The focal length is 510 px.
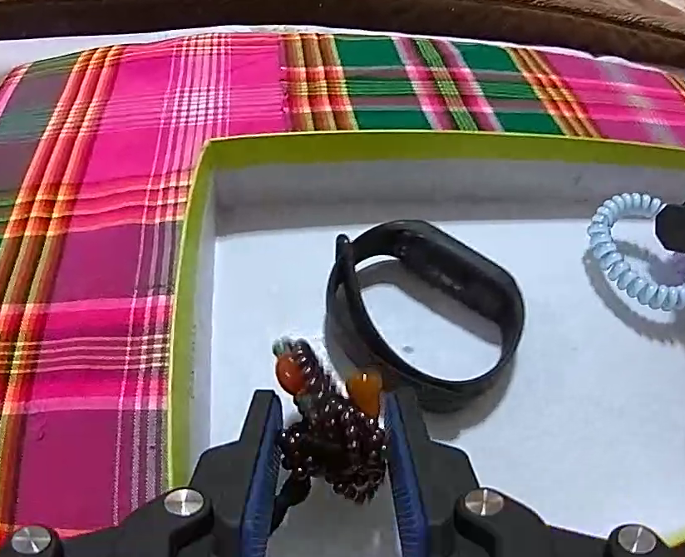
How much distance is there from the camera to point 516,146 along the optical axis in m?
0.188

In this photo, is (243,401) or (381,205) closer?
(243,401)

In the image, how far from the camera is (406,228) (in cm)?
16.5

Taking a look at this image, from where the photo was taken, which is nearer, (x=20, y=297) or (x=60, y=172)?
(x=20, y=297)

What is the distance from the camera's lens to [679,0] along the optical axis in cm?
73.7

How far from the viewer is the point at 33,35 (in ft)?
1.158

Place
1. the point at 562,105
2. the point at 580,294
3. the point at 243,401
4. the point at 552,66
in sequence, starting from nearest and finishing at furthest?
the point at 243,401 < the point at 580,294 < the point at 562,105 < the point at 552,66

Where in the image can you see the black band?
[421,316]

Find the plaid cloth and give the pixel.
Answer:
(47, 233)

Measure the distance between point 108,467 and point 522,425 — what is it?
123 millimetres

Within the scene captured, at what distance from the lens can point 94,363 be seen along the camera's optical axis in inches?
5.79

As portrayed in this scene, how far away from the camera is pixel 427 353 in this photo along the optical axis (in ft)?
0.520

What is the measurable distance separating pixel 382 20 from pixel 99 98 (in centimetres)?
25.8

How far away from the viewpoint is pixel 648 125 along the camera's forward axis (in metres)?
0.266

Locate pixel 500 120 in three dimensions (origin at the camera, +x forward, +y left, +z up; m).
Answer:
(0.247, -0.082, 0.081)

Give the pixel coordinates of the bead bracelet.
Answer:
(330, 432)

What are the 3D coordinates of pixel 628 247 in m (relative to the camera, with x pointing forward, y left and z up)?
(0.196, -0.124, 0.013)

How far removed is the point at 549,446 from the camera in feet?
0.462

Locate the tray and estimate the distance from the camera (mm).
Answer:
[193, 283], 141 mm

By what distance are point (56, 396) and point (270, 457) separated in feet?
0.280

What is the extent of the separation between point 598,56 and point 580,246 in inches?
13.19
